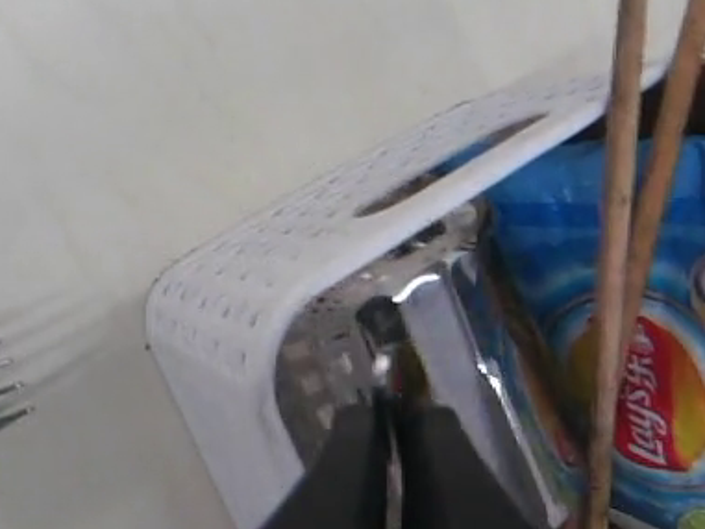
Operator: Report the depth value at point (665, 56). In centimeters, please. Just the number.
Robot: 19.3
Operator: Depth to point (165, 119), please. In centimeters, please. Just the number.
Robot: 22.4
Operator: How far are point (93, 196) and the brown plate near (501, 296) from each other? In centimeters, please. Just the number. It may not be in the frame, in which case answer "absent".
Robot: absent
Operator: Give a pixel on the brown chopsticks, and its distance along the optical axis in centimeters. It may not be in the frame, in which case answer "absent".
Robot: (622, 171), 18.9 cm
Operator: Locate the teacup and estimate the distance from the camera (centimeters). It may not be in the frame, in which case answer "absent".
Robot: absent
Operator: Of the white lattice basket near (245, 302) and point (678, 415), which one is farther from the camera? It may not be in the frame, in which case answer "absent".
Robot: point (678, 415)
